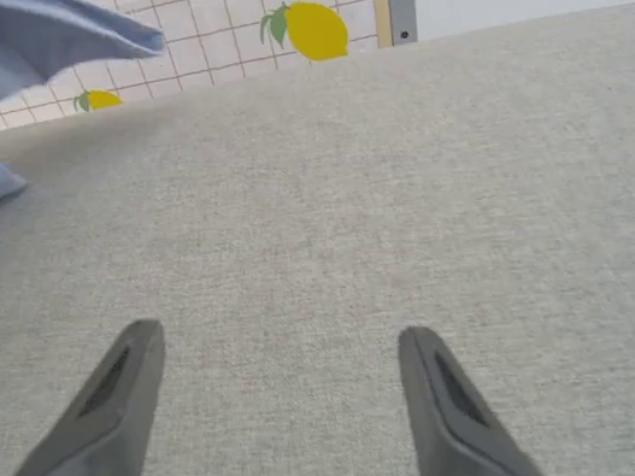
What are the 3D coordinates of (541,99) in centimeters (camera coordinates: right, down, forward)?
(10.4, -6.4, 29.4)

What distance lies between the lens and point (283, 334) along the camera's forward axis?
19.5 cm

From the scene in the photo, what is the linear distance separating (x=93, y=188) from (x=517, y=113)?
204mm

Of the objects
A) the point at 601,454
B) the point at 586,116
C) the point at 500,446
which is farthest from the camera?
the point at 586,116

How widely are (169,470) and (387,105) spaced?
214 millimetres

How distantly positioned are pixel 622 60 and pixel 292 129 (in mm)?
166

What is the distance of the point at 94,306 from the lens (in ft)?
0.719

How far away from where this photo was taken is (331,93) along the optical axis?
332 millimetres

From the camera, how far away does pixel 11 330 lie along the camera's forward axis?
0.216 metres

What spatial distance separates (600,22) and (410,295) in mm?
239

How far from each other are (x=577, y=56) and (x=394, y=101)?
0.096 meters

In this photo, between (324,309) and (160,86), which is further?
(160,86)

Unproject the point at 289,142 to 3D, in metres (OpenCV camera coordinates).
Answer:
(-0.014, -0.046, 0.295)

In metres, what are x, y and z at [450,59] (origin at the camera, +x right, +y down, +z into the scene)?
(0.072, -0.097, 0.343)

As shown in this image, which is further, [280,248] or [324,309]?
[280,248]

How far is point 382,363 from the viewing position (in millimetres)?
181

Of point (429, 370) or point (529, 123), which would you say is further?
point (529, 123)

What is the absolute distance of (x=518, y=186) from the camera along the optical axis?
0.242m

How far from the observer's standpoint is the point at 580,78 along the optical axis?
0.998 feet

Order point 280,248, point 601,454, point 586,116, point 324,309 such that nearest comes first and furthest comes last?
point 601,454
point 324,309
point 280,248
point 586,116

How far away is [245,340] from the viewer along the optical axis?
0.195 m

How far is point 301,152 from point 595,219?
0.128m

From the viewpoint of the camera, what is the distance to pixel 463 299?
19.8cm
